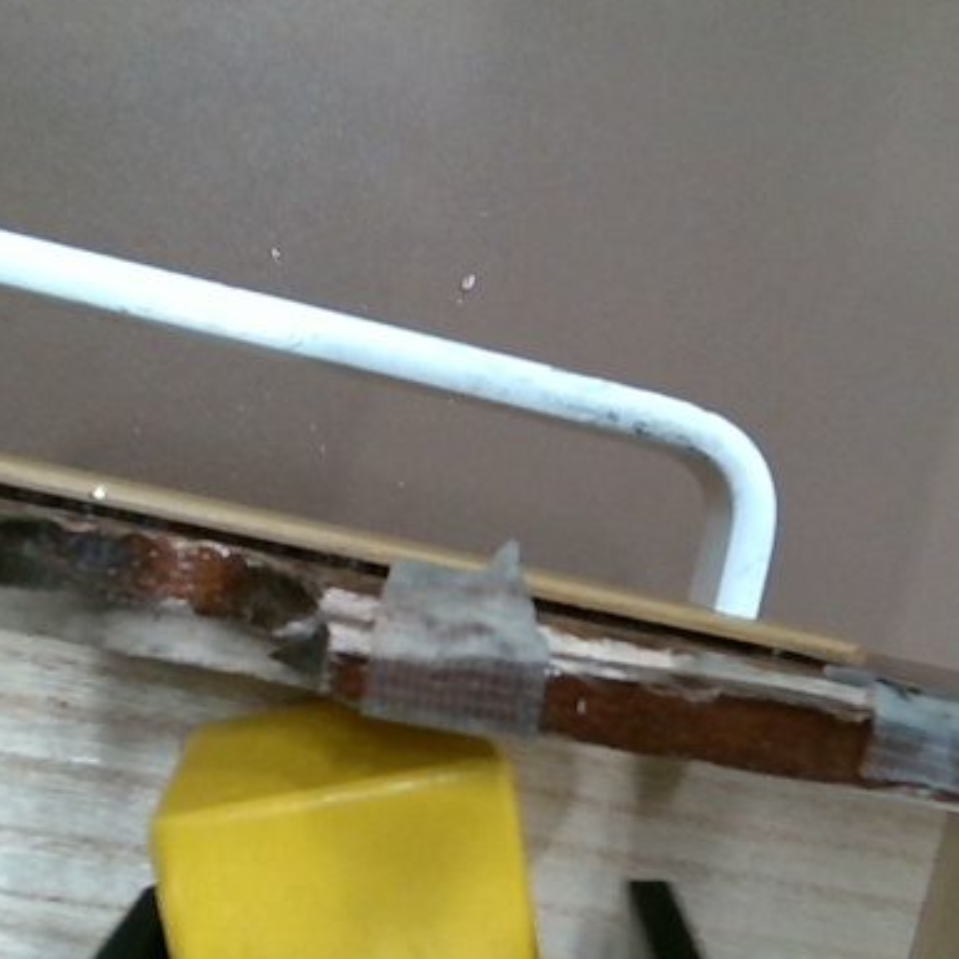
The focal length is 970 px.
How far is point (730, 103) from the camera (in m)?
0.28
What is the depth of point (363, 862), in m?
0.13
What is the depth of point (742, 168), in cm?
28.6
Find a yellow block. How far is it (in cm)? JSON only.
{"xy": [343, 885], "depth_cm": 12.8}
